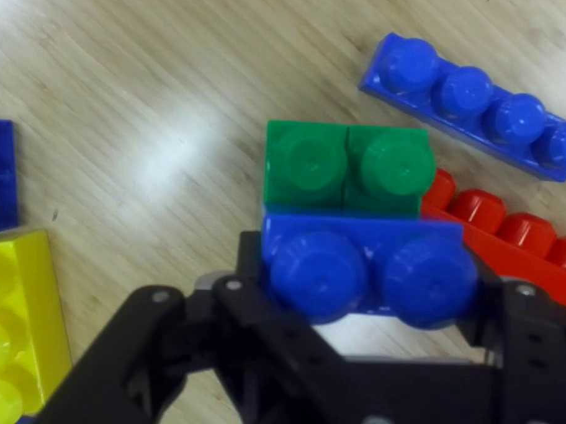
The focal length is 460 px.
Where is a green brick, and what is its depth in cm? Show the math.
Pixel: (305, 145)
Opposite edges: (265, 162), (346, 166)
Size in the image = √((346 - 265)² + (166 - 162)²) = 81 px
Physical size ≈ 2.9 cm
Depth = focal length · physical size / size in the image = 460 · 2.9 / 81 = 16.5 cm
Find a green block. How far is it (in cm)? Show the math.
Pixel: (391, 156)
Opposite edges: (349, 168), (435, 174)
Size in the image = √((435 - 349)² + (174 - 168)²) = 86 px
Physical size ≈ 3.0 cm
Depth = focal length · physical size / size in the image = 460 · 3.0 / 86 = 16.0 cm
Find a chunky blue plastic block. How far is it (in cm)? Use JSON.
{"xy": [443, 93], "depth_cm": 23.5}
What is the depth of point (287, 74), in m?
0.265
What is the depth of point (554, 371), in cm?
8.6
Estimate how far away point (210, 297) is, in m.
0.123
